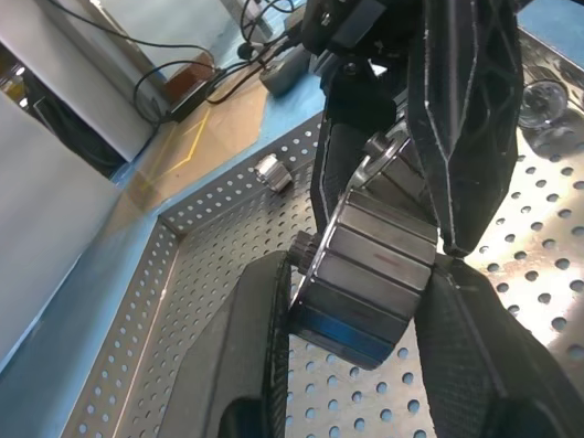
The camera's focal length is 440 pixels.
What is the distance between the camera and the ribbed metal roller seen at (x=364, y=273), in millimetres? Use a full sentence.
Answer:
The camera is separated from the ribbed metal roller seen at (x=364, y=273) by 82 millimetres.
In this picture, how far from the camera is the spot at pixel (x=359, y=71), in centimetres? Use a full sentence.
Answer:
The spot at pixel (x=359, y=71) is at a depth of 14.7 centimetres.
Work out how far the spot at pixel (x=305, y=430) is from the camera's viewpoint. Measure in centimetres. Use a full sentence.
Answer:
The spot at pixel (x=305, y=430) lies at roughly 22.5 centimetres from the camera.
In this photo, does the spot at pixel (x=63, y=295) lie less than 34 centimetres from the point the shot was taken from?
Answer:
Nope
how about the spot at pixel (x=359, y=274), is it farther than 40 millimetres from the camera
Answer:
Yep
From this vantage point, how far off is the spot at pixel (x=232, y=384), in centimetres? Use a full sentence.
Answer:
The depth of the spot at pixel (x=232, y=384) is 5.8 centimetres.
